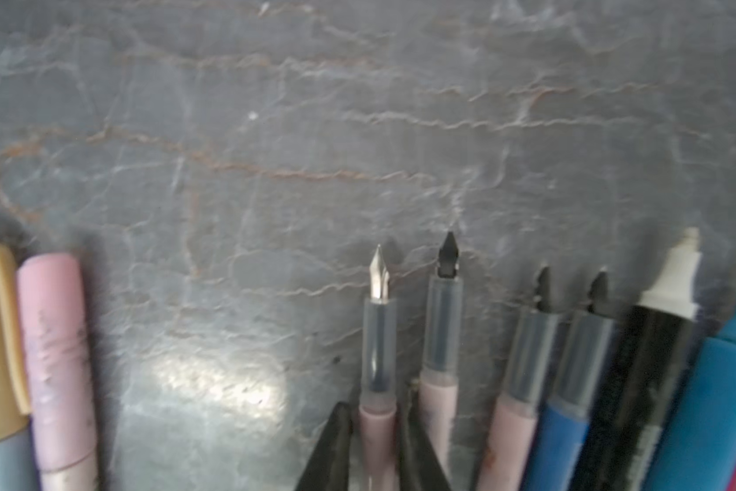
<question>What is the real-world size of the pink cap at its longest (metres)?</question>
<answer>0.058 m</answer>
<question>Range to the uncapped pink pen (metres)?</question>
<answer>0.092 m</answer>
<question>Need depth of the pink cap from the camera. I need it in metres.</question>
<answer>0.085 m</answer>
